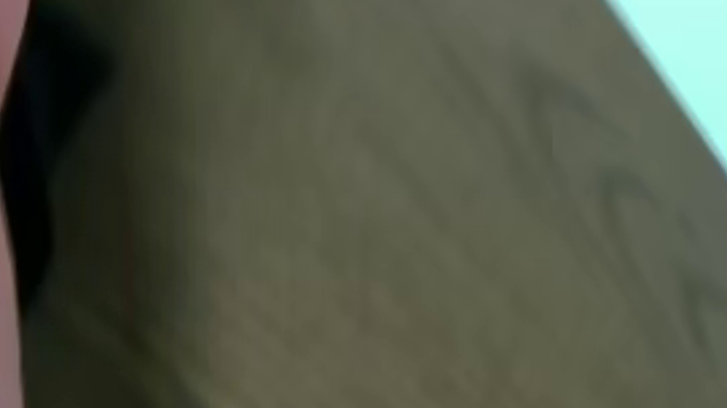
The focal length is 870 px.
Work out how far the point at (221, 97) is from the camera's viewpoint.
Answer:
It's about 0.392 m away.
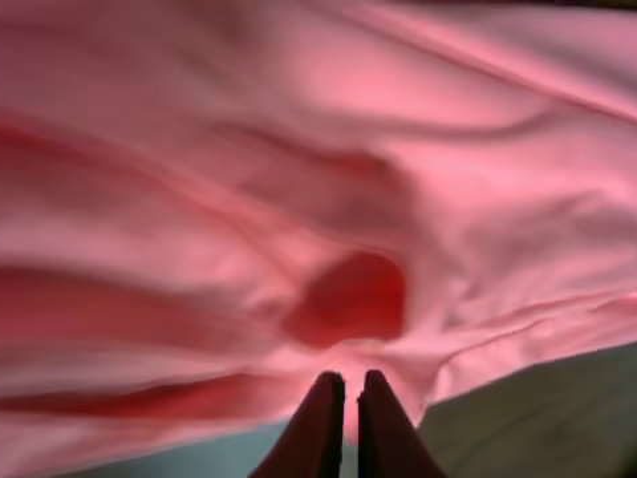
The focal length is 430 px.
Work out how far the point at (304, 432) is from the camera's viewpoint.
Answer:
It's about 0.066 m away.
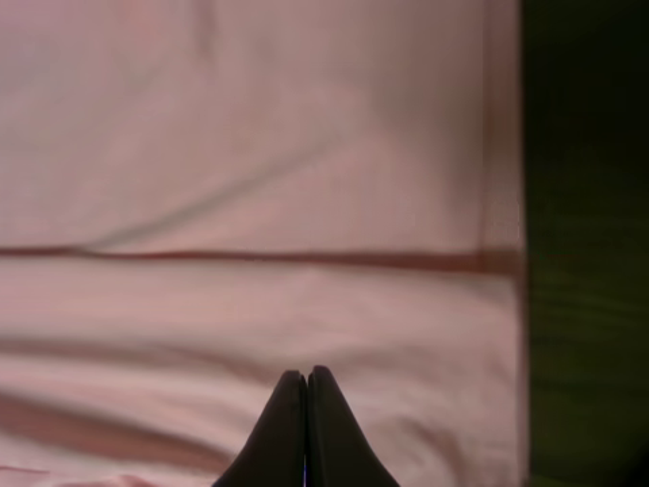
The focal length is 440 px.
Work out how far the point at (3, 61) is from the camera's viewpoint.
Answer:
It's about 0.209 m away.
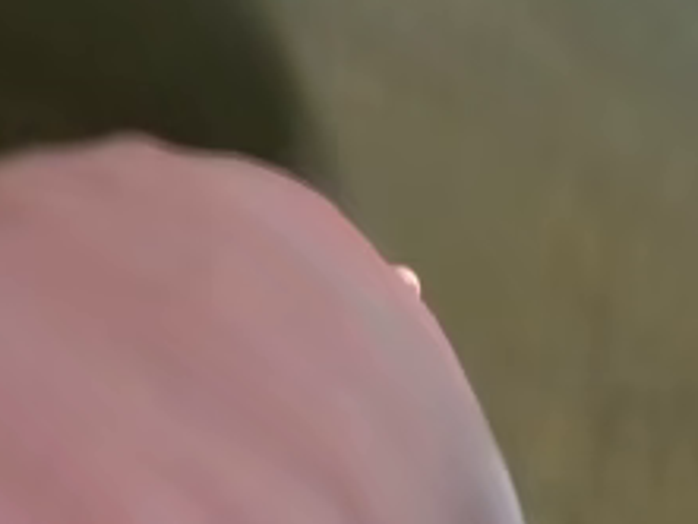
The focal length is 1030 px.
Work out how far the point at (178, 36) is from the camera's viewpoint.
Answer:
It's about 0.289 m away.
